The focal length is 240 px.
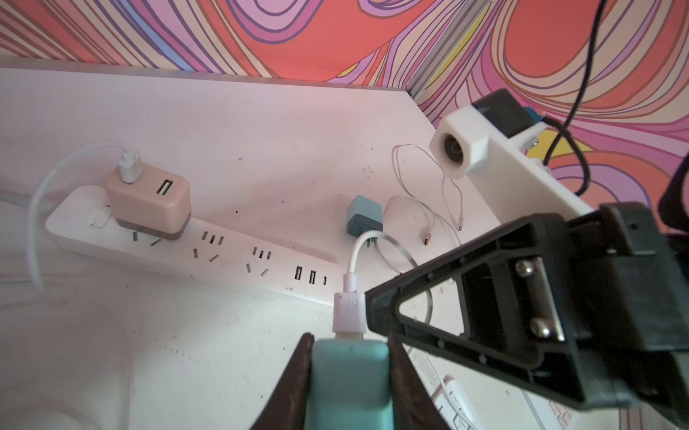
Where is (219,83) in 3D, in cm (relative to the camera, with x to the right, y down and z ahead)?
(-17.1, -16.2, 32.5)

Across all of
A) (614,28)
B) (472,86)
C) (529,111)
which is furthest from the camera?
(472,86)

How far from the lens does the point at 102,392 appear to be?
0.487 feet

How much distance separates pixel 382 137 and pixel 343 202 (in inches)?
7.54

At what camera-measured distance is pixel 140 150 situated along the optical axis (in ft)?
0.760

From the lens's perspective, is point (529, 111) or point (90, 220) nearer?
point (529, 111)

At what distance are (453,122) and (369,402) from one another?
143 mm

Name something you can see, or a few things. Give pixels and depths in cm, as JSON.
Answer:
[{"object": "teal charger", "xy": [348, 387], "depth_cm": 7.6}]

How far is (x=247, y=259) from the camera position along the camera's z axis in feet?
0.673

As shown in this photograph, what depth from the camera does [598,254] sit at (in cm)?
9.8

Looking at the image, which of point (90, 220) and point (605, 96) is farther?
point (605, 96)

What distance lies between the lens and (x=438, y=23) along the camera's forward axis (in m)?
0.545

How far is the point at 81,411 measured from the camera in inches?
5.57

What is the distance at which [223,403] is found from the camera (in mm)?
172

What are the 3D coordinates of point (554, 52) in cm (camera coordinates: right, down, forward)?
(40.9, -29.3, 47.0)

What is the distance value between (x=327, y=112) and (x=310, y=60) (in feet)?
0.349

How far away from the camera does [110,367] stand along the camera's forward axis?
0.508 ft

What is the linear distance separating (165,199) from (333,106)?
0.336 metres
